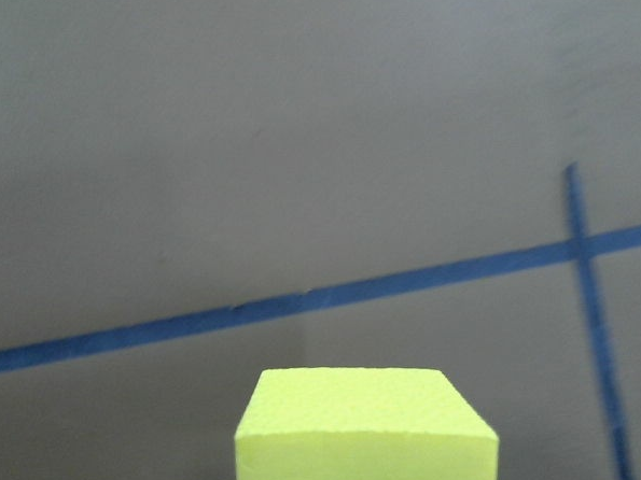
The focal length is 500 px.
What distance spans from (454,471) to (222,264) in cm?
13.3

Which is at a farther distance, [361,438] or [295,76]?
[295,76]

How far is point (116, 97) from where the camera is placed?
217mm

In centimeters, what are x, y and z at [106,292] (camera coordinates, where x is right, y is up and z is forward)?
(-9.2, -2.2, 21.6)

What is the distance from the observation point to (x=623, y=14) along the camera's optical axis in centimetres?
22.9

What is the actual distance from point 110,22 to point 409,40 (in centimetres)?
13.3

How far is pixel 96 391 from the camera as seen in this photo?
8.46 inches

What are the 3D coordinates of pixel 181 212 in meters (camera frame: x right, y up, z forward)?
(-0.060, 0.012, 0.215)

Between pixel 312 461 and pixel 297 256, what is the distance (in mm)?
115

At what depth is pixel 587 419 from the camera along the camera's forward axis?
21.5cm

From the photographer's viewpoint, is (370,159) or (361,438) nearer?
(361,438)

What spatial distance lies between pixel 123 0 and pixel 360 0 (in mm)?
105

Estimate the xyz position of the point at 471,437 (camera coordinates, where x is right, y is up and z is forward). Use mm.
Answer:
(34, -44, 112)

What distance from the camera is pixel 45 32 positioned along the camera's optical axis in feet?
0.718

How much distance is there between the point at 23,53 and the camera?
0.218 meters

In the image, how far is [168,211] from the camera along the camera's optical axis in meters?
0.216

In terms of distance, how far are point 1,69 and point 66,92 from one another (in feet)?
0.097

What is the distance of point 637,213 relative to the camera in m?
0.224

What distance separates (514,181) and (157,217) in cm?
15.7

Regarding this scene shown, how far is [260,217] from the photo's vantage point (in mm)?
216

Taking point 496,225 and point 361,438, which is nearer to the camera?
point 361,438
